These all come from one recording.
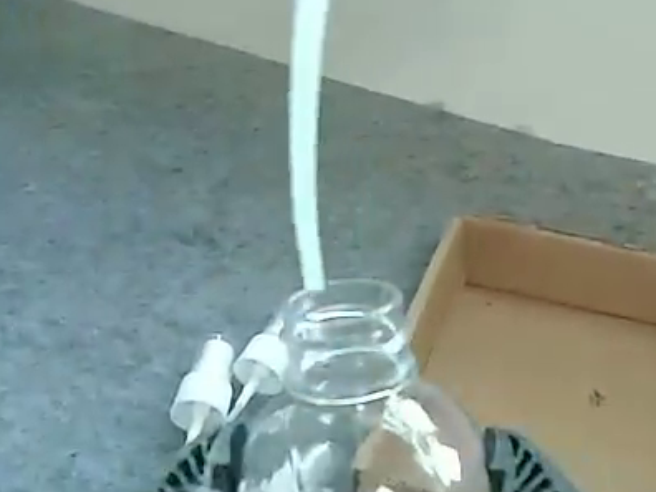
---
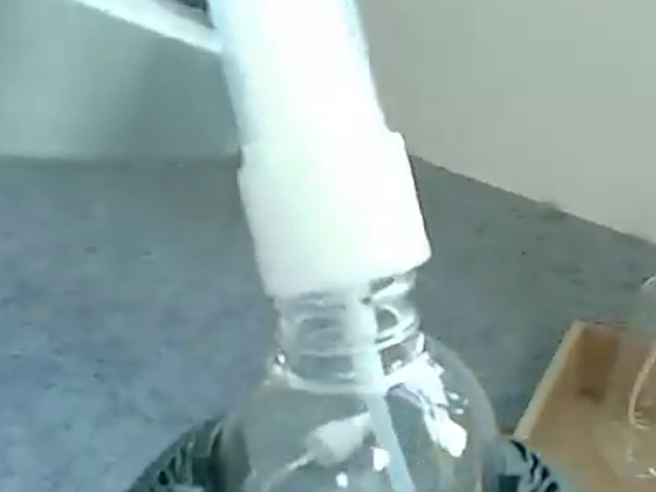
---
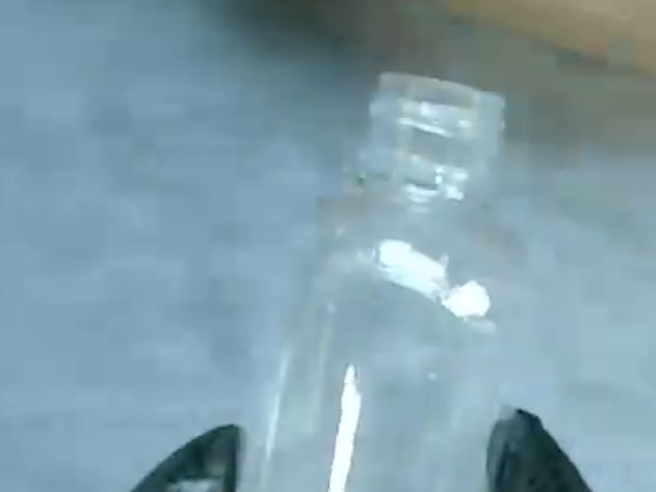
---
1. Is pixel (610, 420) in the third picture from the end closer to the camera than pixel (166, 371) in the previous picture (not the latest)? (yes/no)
yes
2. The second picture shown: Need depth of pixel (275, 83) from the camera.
8.9 centimetres
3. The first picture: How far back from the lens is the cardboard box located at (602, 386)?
32.3 centimetres
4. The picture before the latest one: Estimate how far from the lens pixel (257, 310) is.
42.2 centimetres
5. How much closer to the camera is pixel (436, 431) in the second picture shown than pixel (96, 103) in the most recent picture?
11.1 centimetres
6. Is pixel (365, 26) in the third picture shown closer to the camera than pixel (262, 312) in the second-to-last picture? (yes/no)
yes
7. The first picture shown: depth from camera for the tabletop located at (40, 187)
46.3 centimetres
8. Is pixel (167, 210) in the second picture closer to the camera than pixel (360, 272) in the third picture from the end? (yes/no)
no
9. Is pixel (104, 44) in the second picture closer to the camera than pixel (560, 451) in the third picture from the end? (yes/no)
yes
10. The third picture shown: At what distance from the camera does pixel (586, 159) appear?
19.6 centimetres
